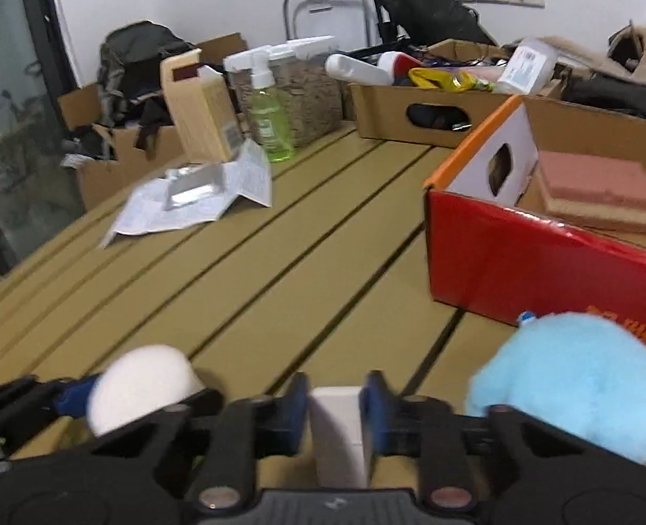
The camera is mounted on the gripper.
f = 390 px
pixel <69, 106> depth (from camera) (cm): 127.0
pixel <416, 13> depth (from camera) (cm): 63.9
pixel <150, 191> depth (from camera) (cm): 43.3
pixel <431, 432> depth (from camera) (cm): 7.9
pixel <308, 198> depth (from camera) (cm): 34.8
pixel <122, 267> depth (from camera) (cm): 31.9
